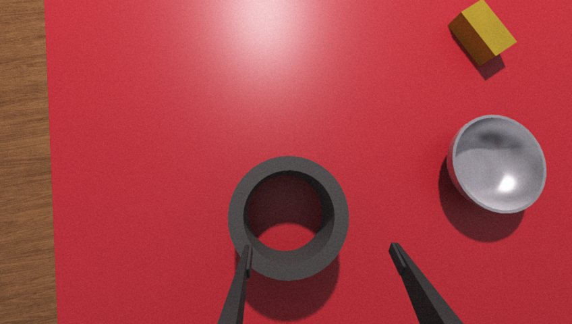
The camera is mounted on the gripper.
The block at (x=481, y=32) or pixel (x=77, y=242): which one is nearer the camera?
pixel (x=77, y=242)
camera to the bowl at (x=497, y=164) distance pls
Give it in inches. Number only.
10.4
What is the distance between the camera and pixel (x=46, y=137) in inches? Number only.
42.6
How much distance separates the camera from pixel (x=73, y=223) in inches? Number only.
9.0
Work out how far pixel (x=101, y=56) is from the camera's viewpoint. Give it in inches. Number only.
10.0
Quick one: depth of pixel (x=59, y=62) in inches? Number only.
9.8
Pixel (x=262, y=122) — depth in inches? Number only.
10.1
